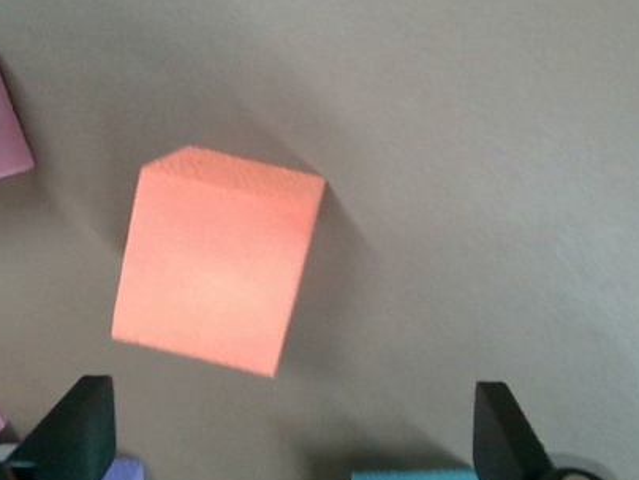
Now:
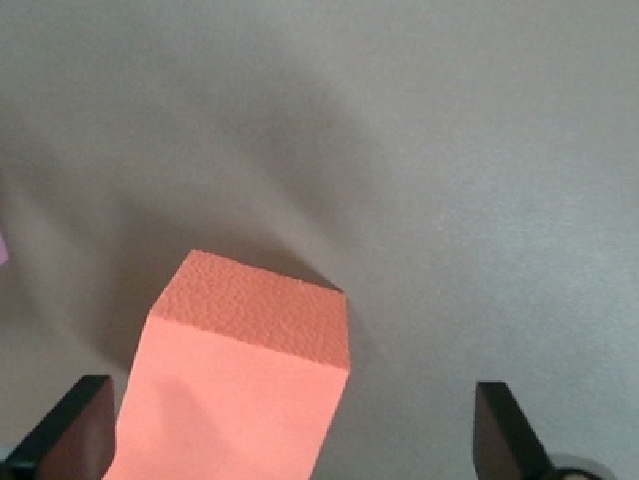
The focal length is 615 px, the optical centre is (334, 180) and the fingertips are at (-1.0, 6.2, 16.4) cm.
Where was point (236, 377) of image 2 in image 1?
[218, 218]
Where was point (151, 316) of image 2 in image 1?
[144, 169]
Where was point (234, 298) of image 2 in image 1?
[220, 169]
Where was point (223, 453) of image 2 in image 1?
[213, 292]
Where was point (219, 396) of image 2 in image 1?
[205, 237]
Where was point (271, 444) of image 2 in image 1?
[253, 279]
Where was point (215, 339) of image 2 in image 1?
[199, 185]
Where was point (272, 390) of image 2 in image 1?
[250, 229]
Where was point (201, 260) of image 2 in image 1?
[195, 150]
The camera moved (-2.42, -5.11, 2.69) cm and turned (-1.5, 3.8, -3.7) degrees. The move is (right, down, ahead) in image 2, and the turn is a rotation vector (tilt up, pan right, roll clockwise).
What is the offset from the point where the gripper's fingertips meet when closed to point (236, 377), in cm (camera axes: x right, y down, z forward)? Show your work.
Match in image 1: (218, 218)
Lens distortion: small
Without the rotation = (218, 218) rotated by (1.5, -3.8, 3.7) degrees = (174, 193)
Parallax in y = 193 - 377 = -184 px
Pixels from centre = 193 - 180 = 13 px
Depth = (focal length · move down - pixels from centre · move ahead) / parallax = (615 · (-5.11) - 13 · 2.69) / (-184) = (-3142.65 - 34.97) / (-184) = -3177.62 / (-184) = 17.3 cm
Right of the camera = (x - centre x) · depth / focal length = (236 - 334) · 17.3 / 615 = -2.8 cm
Down from the camera = (y - centre y) · depth / focal length = (377 - 180) · 17.3 / 615 = 5.5 cm
Offset = (right, down, depth) - fingertips = (-2.8, 5.5, 17.3) - (-1.0, 6.2, 16.4) = (-1.8, -0.7, 0.9) cm
Between the fingers? maybe
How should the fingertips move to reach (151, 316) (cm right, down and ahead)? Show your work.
Match in image 1: (144, 169)
Lens distortion: small
Without the rotation = (144, 169) rotated by (1.5, -3.8, 3.7) degrees = (100, 139)
Parallax in y = 139 - 316 = -177 px
Pixels from centre = 139 - 180 = -41 px
Depth = (focal length · move down - pixels from centre · move ahead) / parallax = (615 · (-5.11) - (-41) · 2.69) / (-177) = (-3142.65 - (-110.29)) / (-177) = -3032.36 / (-177) = 17.1 cm
Right of the camera = (x - centre x) · depth / focal length = (151 - 334) · 17.1 / 615 = -5.1 cm
Down from the camera = (y - centre y) · depth / focal length = (316 - 180) · 17.1 / 615 = 3.8 cm
Offset = (right, down, depth) - fingertips = (-5.1, 3.8, 17.1) - (-1.0, 6.2, 16.4) = (-4.1, -2.4, 0.7) cm
Between the fingers? no
